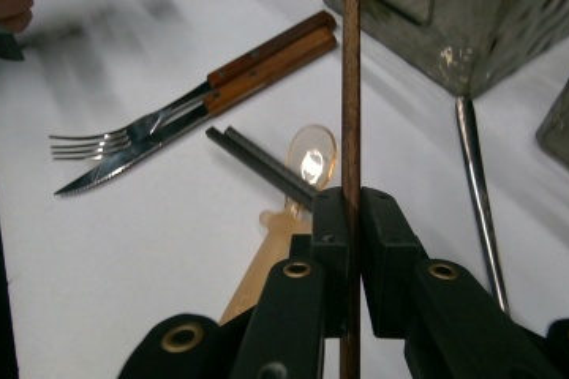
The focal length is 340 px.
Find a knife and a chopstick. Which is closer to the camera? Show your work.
Knife: at (316, 43), depth ≈ 22.7 cm
Chopstick: at (236, 144), depth ≈ 18.9 cm
Compare the depths: 18.9 < 22.7
Closer to the camera: chopstick
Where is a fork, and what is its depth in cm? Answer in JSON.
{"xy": [84, 146], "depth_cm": 23.3}
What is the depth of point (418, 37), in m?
0.19
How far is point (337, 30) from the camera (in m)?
0.25
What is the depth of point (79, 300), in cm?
17.6
